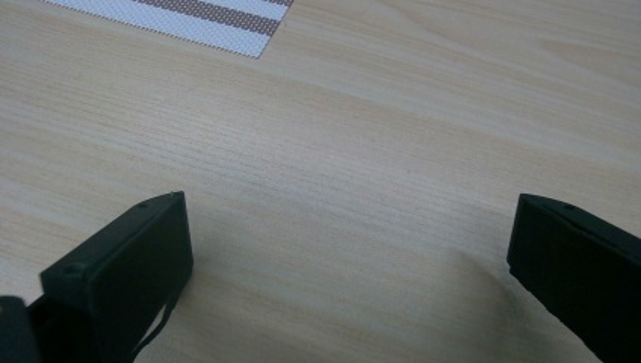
> From the camera's viewpoint, is the point at (x=117, y=322) closer in than the mat seen at (x=197, y=18)? Yes or no?
yes
> Camera distance of the point at (x=383, y=271), in mm?
99 millimeters
> What's the distance to the point at (x=585, y=224) from the camera position, in mm?
67 millimeters
> Tell me if the point at (x=354, y=183) is beyond 160 millimeters from the camera. Yes or no?
no
> Estimate the real-world distance between the point at (x=380, y=328) and the mat seen at (x=197, y=18). I need it in mm.
146 millimeters
